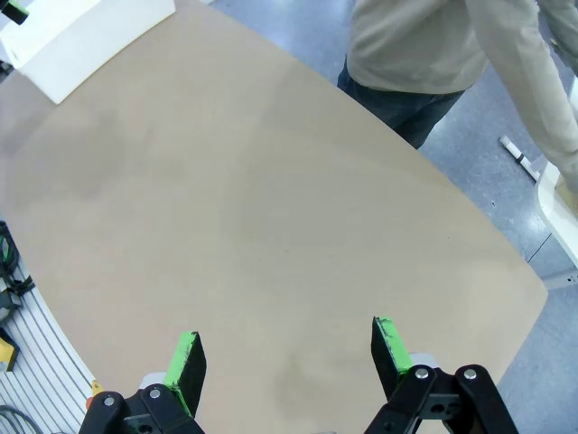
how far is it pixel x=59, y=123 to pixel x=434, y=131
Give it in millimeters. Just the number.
1586
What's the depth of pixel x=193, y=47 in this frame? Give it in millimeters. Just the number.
550
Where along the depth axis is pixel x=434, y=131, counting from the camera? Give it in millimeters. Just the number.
1509
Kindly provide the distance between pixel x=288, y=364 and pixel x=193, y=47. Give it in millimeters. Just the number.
574
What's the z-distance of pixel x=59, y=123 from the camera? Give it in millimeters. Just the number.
511
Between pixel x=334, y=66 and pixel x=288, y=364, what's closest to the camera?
pixel x=288, y=364
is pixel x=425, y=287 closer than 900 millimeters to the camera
yes
